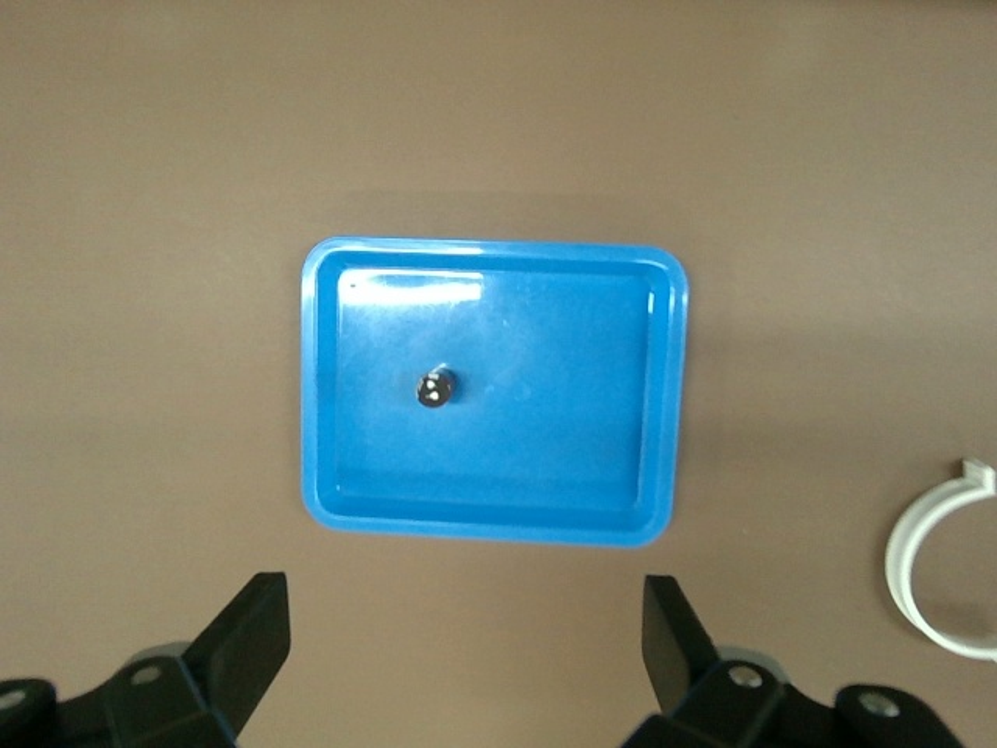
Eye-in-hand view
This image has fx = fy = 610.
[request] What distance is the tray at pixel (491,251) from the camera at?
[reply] Roughly 51.7 centimeters
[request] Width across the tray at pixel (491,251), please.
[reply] Roughly 34.0 centimeters
